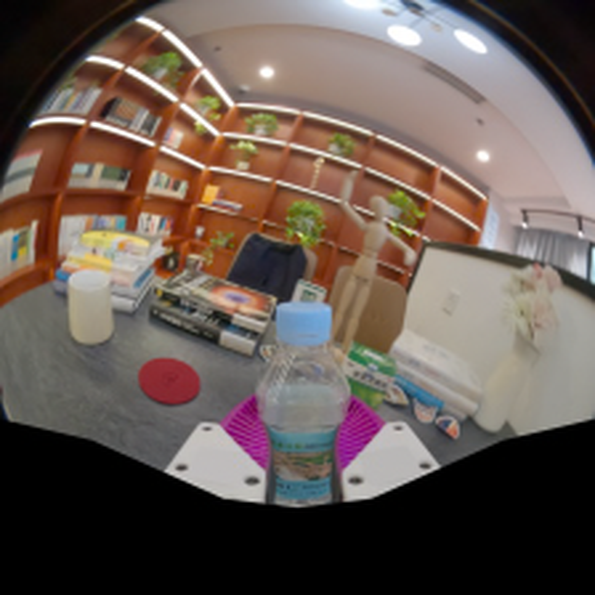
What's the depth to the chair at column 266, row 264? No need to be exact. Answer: About 101 centimeters
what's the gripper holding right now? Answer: it's holding a clear bottle with a light blue cap.
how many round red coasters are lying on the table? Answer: there is one round red coaster on the table.
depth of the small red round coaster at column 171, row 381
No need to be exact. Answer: About 25 centimeters
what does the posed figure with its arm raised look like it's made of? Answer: it looks like it's made of wood.
